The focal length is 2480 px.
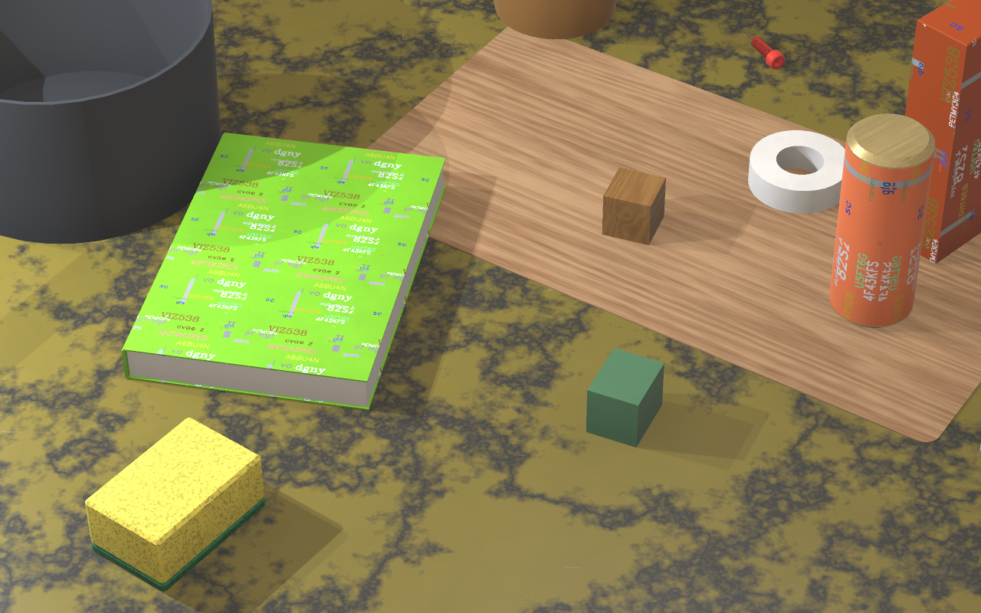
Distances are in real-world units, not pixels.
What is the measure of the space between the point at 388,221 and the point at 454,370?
12.7cm

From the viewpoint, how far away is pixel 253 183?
5.375 ft

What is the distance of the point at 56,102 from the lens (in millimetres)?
1556

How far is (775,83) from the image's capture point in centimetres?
176.3

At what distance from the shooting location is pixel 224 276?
1.565 metres

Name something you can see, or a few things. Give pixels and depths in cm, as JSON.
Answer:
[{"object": "book", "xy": [288, 272], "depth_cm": 156.8}, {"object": "can", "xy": [880, 219], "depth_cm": 149.9}]

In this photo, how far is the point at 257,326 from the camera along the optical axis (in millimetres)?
1529

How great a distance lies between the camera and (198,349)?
1.514 m

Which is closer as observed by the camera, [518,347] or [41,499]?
[41,499]

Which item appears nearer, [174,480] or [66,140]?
[174,480]

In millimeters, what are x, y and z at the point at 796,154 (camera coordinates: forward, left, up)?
(1679, -207, 103)

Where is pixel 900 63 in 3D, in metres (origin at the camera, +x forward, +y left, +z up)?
(1.781, -0.294, 0.175)

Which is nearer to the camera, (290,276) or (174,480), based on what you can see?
(174,480)

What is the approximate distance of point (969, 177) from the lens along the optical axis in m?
1.581

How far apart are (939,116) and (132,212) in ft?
1.721

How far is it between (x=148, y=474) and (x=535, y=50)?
1.735 ft

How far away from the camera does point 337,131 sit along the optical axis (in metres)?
1.723

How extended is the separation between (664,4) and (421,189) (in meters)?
0.309
